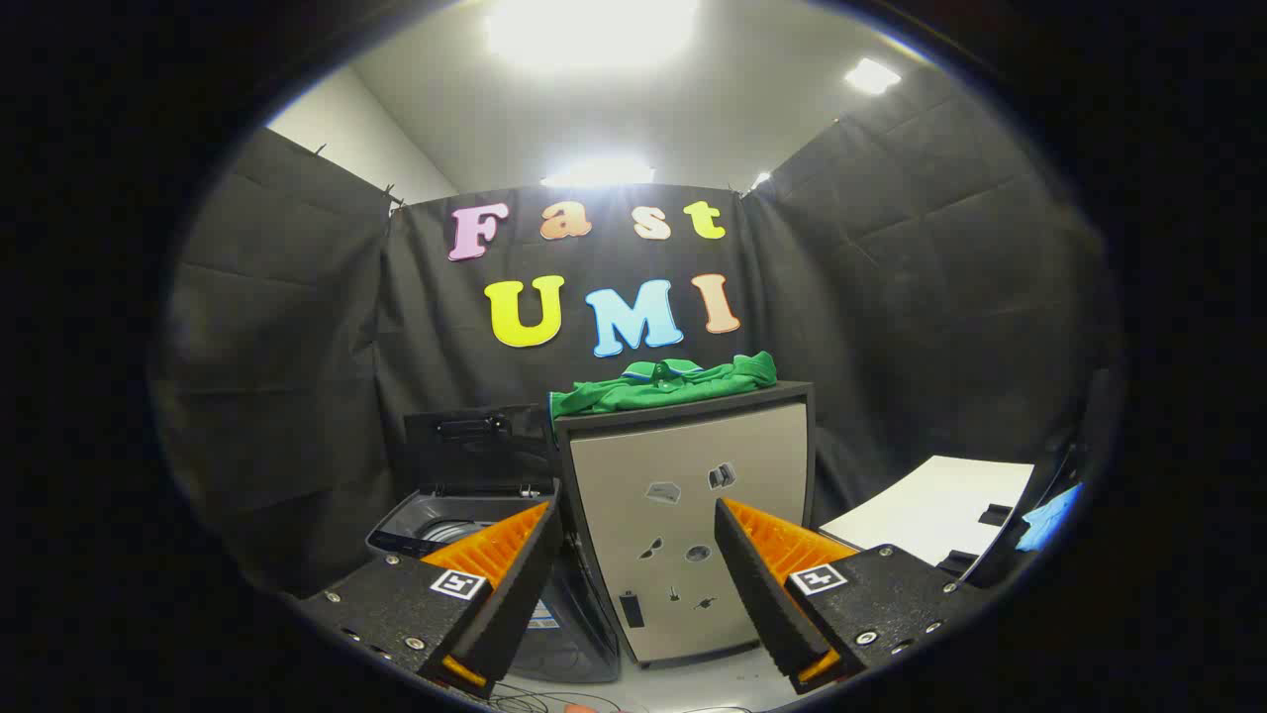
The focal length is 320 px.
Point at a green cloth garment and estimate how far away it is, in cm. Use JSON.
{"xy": [609, 394], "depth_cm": 46.4}
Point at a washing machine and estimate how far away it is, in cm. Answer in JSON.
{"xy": [481, 452], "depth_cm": 67.6}
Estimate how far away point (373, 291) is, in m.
0.955
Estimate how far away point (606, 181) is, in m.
1.387
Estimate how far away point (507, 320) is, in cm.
121.6
